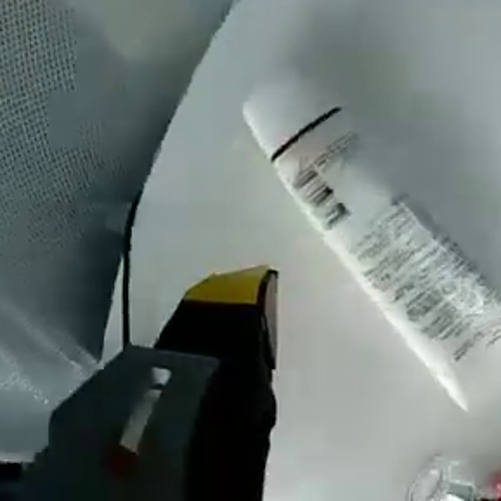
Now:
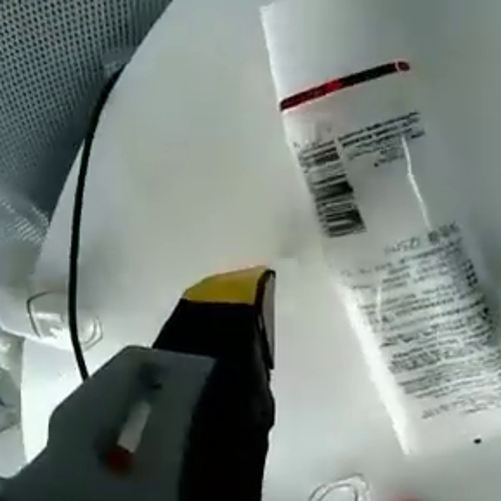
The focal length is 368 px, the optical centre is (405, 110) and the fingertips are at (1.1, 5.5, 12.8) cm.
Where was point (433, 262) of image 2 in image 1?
[402, 219]
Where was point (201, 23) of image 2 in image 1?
[198, 130]
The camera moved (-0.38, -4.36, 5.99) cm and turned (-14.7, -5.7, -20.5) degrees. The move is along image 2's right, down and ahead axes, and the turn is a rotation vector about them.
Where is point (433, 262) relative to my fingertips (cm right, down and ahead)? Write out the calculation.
Same point in image 1: (402, 219)
Lens distortion: small
With the camera's turn undone = (402, 219) rotated by (14.7, 5.7, 20.5) degrees = (417, 122)
Parallax in y = 122 − 262 = -140 px
Pixels from centre = 122 − 110 = 12 px
Depth = (focal length × move down − pixels from centre × move ahead) ÷ parallax = (368 × (-4.36) − 12 × 5.99) ÷ (-140) = (-1604.48 − 71.88) ÷ (-140) = -1676.36 ÷ (-140) = 12.0 cm
Right of the camera ≈ 1.0 cm
Down from the camera ≈ 5.2 cm
Offset = (right, down, depth) − fingertips = (1.0, 5.2, 12.0) − (1.1, 5.5, 12.8) = (-0.1, -0.3, -0.8) cm
Between the fingers? yes
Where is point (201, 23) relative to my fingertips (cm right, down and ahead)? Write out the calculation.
Same point in image 1: (198, 130)
Lens distortion: large, but it mostly cancels out here
With the camera's turn undone = (198, 130) rotated by (14.7, 5.7, 20.5) degrees = (258, -30)
Parallax in x = 258 − 201 = 57 px
Pixels from centre = 258 − 405 = -147 px
Depth = (focal length × move right − pixels from centre × move ahead) ÷ parallax = (368 × (-0.38) − (-147) × 5.99) ÷ 57 = (-139.84 − (-880.53)) ÷ 57 = 740.69 ÷ 57 = 13.0 cm
Right of the camera ≈ -8.3 cm
Down from the camera ≈ -3.6 cm
Offset = (right, down, depth) − fingertips = (-8.3, -3.6, 13.0) − (1.1, 5.5, 12.8) = (-9.4, -9.1, 0.2) cm
Between the fingers? no
